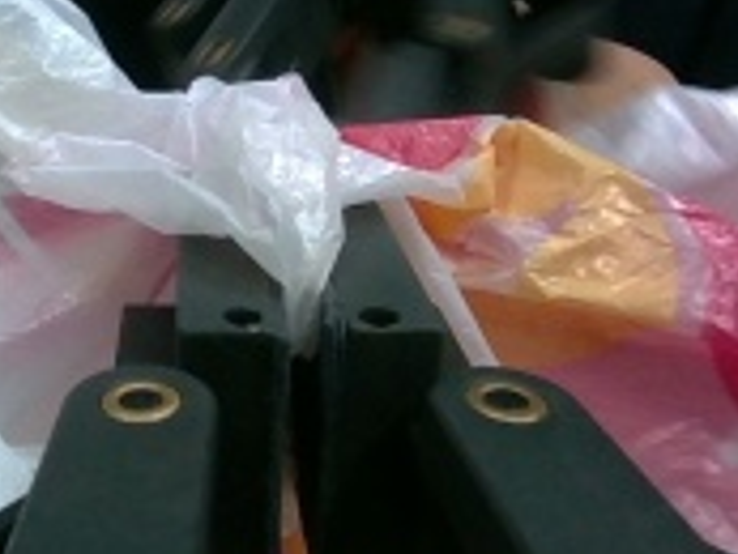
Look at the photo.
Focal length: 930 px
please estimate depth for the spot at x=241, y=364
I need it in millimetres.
Maybe 81 mm.
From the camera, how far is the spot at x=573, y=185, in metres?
It's roughly 0.134 m from the lens.
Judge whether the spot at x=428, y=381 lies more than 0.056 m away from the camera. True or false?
true
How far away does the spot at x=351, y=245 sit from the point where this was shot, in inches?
Roughly 3.7 in from the viewpoint.
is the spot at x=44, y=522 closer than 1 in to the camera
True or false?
false
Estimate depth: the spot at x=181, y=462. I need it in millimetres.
The depth is 66 mm.
